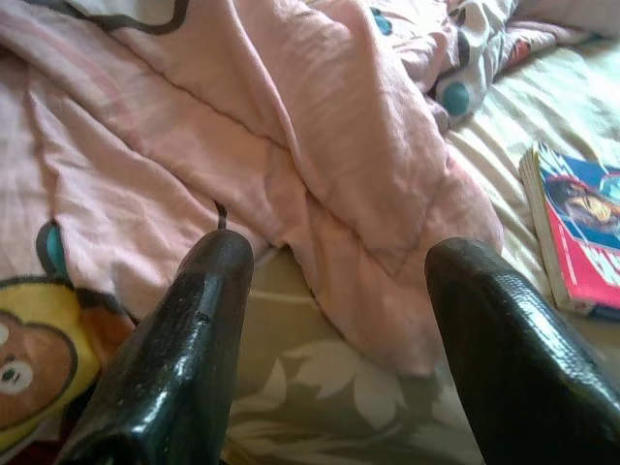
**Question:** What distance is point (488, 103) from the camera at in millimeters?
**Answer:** 385 mm

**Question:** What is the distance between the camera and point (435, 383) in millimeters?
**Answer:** 238 mm

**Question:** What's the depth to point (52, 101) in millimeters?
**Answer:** 225 mm

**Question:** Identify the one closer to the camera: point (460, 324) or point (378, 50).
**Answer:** point (460, 324)

